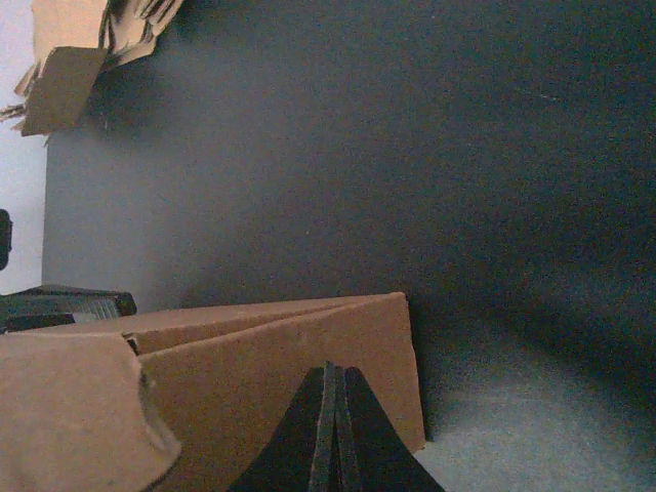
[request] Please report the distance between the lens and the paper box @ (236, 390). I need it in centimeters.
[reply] 9.2 cm
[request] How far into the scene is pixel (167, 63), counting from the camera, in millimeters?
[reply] 279 mm
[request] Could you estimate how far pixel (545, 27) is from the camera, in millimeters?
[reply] 106 mm
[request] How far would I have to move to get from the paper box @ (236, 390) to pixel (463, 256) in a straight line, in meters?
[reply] 0.077 m
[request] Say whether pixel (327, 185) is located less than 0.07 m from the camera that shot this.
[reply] nope
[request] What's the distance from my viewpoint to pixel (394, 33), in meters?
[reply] 0.142 m
